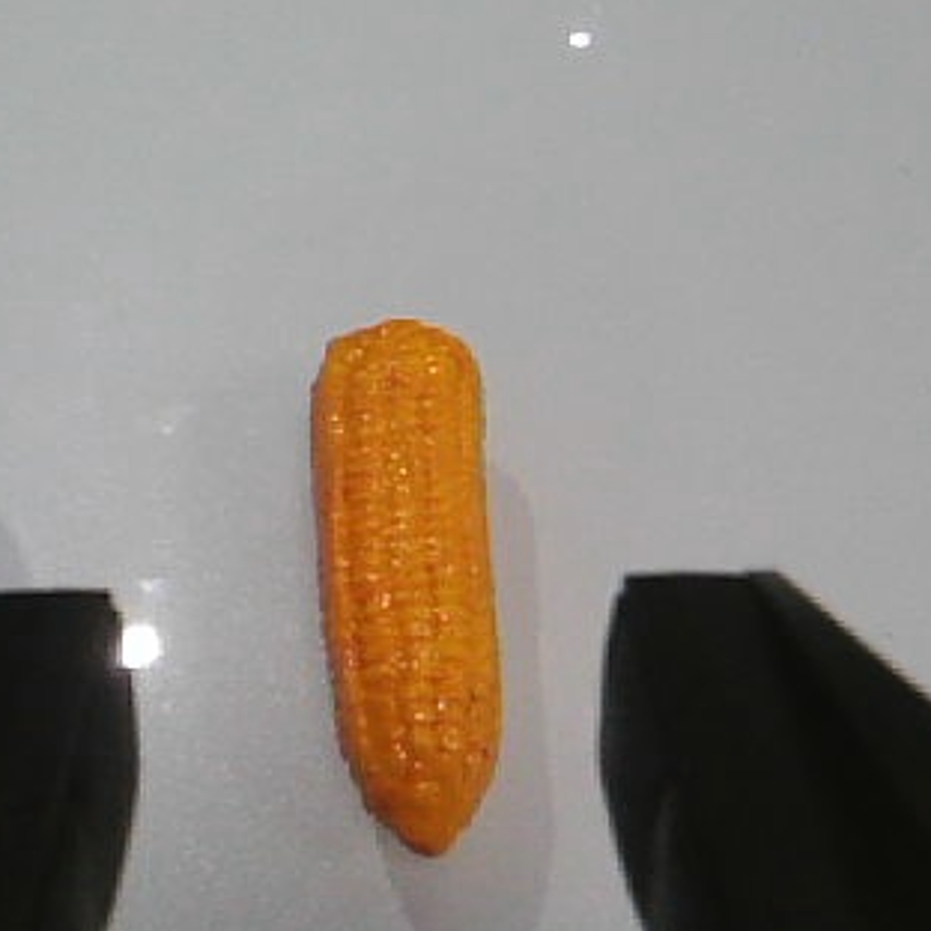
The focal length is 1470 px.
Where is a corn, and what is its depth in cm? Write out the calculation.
Position in the image: (398, 386)
Edges: (390, 323), (425, 850)
Size in pixels = sqrt((425 - 390)**2 + (850 - 323)**2) = 528 px
Physical size ~ 13.1 cm
Distance = focal length * physical size / size in pixels = 1470 * 13.1 / 528 = 36.5 cm
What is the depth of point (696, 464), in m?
0.402
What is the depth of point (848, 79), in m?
0.510
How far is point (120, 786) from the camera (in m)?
0.106
